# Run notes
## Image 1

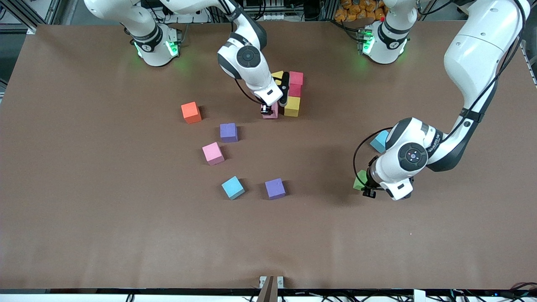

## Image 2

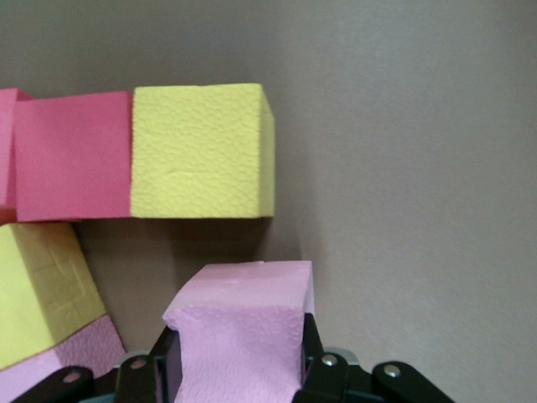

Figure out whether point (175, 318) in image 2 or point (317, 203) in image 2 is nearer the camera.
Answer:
point (175, 318) in image 2
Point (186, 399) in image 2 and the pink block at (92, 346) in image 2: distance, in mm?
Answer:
around 79 millimeters
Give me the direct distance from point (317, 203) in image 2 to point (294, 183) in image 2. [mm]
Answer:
around 18 millimeters
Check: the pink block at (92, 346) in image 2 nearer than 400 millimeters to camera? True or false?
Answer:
true
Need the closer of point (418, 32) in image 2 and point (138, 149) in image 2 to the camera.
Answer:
point (138, 149) in image 2
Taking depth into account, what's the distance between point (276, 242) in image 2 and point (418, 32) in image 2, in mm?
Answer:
around 152 millimeters
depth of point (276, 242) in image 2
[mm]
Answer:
around 208 millimeters
